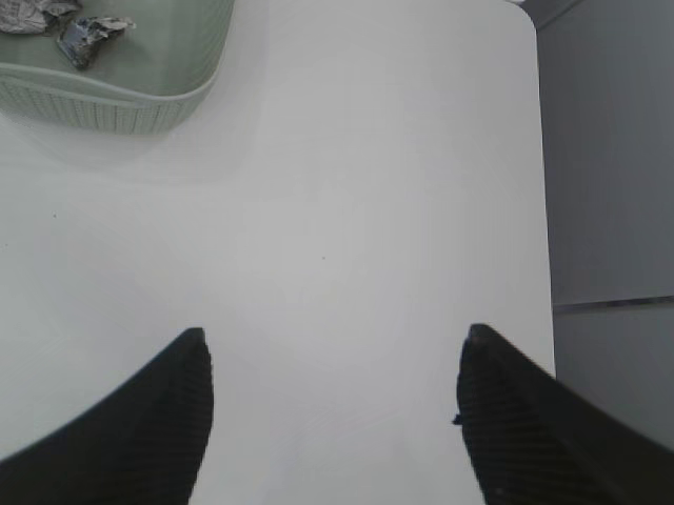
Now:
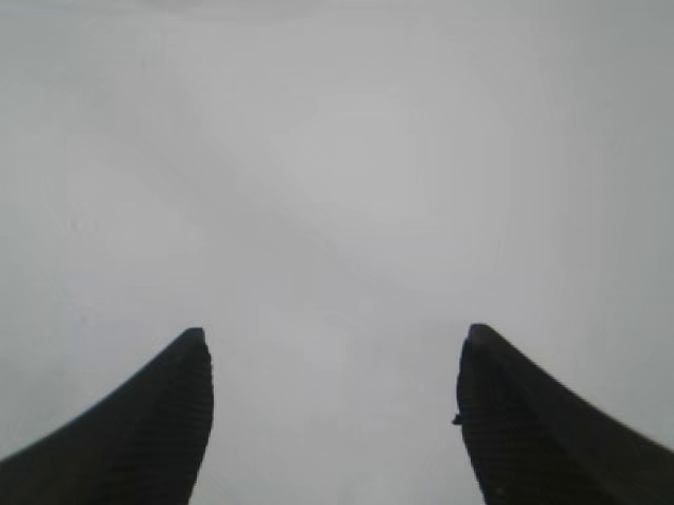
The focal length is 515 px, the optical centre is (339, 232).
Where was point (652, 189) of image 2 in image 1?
hidden
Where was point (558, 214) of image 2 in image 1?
[437, 372]
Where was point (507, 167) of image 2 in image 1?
[392, 327]
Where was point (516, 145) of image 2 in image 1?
[400, 307]
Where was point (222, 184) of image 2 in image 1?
[114, 336]
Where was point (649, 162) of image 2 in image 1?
[513, 326]
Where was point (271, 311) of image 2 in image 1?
hidden
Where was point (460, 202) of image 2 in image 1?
[349, 359]
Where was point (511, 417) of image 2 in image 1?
on the gripper
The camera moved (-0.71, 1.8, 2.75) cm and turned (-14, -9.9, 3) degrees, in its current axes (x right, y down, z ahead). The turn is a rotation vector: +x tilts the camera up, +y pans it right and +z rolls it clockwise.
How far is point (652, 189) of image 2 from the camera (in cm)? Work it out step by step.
Match in image 1: hidden, so can't triangulate
Depth ≈ 40.1 cm
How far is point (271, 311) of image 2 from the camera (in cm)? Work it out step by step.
Match in image 1: hidden, so can't triangulate
Depth ≈ 33.2 cm
